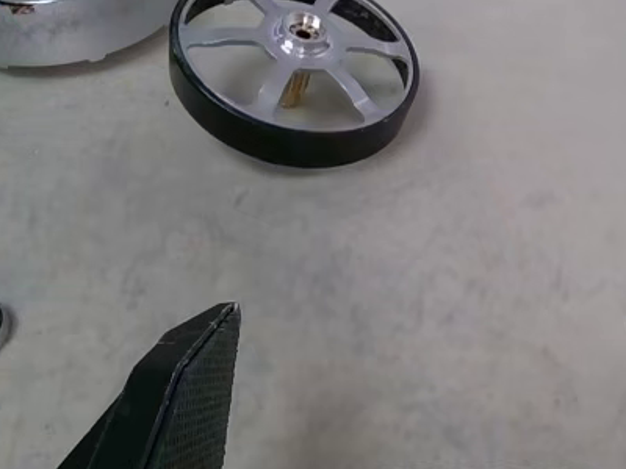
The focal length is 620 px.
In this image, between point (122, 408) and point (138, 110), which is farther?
point (138, 110)

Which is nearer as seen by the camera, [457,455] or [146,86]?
[457,455]

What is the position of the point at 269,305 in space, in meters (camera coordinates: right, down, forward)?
(-0.011, 0.019, 0.166)

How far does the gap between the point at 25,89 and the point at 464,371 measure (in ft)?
0.610

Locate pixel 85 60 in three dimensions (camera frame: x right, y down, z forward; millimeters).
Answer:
(-82, -64, 231)

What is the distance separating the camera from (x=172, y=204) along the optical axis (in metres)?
0.191

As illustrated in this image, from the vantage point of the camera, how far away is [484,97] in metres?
0.224

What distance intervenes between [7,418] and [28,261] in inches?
1.86

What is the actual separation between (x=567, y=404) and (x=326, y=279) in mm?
70

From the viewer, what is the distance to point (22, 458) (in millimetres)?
140

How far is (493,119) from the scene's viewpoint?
0.709 ft

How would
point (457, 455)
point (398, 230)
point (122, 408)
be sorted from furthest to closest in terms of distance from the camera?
point (398, 230) → point (457, 455) → point (122, 408)

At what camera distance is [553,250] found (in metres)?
0.175

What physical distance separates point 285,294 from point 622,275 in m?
0.095

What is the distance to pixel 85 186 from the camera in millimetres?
197

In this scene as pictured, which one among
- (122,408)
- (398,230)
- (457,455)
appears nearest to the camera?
(122,408)

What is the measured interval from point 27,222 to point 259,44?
8.9 centimetres

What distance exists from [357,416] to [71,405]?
6.7cm

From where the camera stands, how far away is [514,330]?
158 millimetres

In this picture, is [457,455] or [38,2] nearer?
[457,455]

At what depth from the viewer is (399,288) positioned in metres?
0.168

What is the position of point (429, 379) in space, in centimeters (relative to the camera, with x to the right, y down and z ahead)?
(2.9, 3.6, 15.0)

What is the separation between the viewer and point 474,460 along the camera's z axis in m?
0.136
